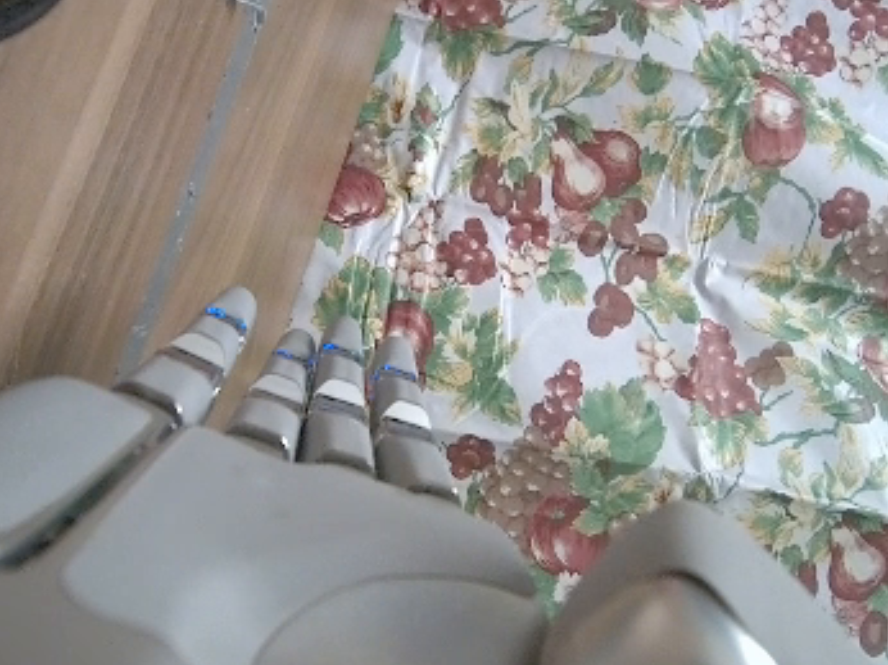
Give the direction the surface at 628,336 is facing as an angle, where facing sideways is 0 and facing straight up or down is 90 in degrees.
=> 0
